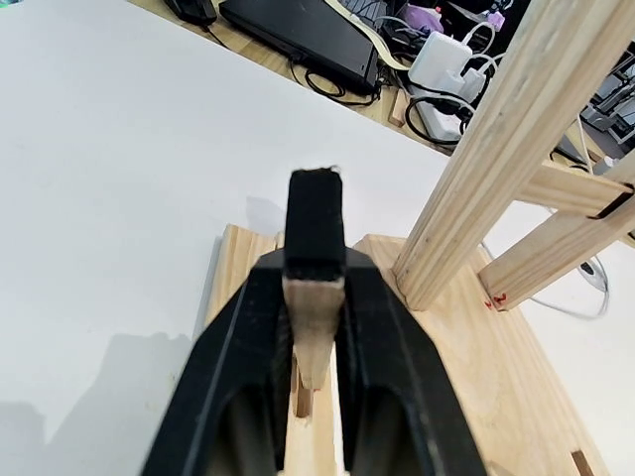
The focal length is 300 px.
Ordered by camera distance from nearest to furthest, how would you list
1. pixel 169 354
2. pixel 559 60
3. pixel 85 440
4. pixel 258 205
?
pixel 559 60, pixel 85 440, pixel 169 354, pixel 258 205

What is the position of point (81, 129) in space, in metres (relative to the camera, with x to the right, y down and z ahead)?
(-0.189, -0.094, 0.244)

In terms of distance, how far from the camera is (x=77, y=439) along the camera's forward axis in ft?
0.458

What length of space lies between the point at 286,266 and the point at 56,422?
0.159m

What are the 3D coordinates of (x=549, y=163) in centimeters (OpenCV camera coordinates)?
(13.4, -4.7, 17.2)

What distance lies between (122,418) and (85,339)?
47 mm

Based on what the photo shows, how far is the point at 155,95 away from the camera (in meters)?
0.300

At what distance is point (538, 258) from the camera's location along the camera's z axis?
0.230 m

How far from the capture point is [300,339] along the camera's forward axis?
0.078 metres

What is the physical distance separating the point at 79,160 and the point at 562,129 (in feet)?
0.972

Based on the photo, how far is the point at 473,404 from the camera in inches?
7.83

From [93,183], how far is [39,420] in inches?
6.05

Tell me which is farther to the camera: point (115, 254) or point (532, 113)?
point (115, 254)

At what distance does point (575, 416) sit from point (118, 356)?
316mm

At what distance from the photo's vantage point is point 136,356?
0.168 metres

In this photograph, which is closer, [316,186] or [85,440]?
[316,186]

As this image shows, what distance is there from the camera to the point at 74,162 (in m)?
0.224

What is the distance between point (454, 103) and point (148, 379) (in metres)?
0.560

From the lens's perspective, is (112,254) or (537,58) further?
(112,254)

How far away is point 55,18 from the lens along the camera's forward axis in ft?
1.035

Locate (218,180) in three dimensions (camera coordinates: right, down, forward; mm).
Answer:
(-85, -57, 266)

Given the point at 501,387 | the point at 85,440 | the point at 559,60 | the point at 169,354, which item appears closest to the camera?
the point at 559,60

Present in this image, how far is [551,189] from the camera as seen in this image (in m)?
0.180
